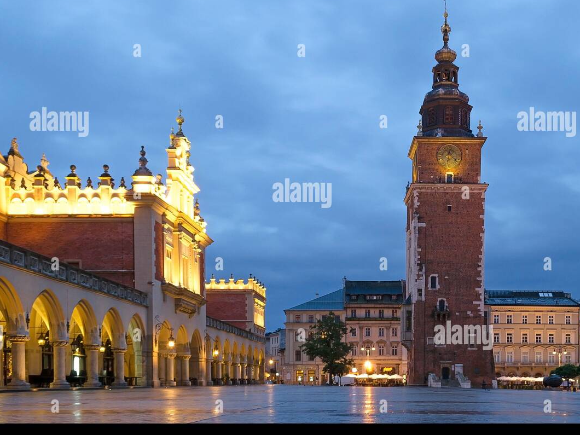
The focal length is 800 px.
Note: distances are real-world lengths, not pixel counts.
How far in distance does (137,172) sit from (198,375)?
18.7m

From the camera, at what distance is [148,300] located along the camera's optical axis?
47905mm

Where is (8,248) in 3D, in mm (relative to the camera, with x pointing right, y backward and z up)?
(-10140, -28904, -1104)

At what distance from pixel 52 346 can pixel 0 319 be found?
2.60 m

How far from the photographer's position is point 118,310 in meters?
41.7

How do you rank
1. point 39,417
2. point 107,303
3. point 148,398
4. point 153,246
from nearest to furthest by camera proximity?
point 39,417, point 148,398, point 107,303, point 153,246

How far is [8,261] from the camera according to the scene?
28730mm

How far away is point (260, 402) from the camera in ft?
64.8

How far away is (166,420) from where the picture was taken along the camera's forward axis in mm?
11107

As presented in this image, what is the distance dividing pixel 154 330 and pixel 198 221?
1693 cm

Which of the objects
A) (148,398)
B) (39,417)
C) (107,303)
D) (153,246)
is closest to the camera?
(39,417)

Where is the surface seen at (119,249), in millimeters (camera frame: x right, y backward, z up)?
(-10483, -49097, -1946)

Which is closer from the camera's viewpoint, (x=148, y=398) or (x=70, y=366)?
(x=148, y=398)

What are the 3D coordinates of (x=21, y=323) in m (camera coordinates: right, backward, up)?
(-9.91, -29.61, -3.92)

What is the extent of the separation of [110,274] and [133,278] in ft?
5.03

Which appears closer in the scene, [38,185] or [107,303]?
[107,303]

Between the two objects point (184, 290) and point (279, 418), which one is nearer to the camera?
point (279, 418)

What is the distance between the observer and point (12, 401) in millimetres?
19690

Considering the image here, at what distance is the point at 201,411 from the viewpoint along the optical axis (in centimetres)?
1423

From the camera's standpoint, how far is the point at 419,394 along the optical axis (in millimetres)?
31817

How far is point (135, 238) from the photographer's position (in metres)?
49.0

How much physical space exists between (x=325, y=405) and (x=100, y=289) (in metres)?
22.0
